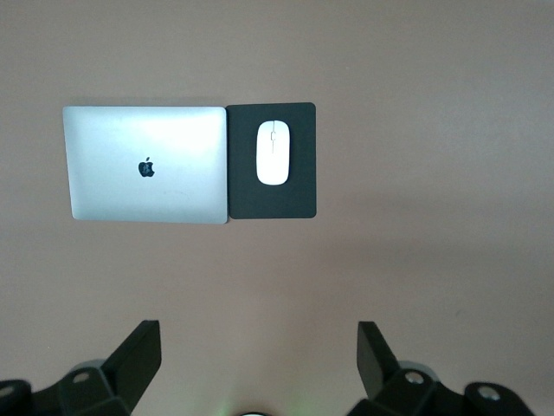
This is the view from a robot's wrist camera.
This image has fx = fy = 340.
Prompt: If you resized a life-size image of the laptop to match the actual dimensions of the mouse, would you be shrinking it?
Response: yes

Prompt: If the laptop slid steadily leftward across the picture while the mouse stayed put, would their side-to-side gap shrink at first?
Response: no

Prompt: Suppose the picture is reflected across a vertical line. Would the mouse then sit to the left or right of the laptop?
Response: left

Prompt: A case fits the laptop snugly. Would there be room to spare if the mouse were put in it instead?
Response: yes

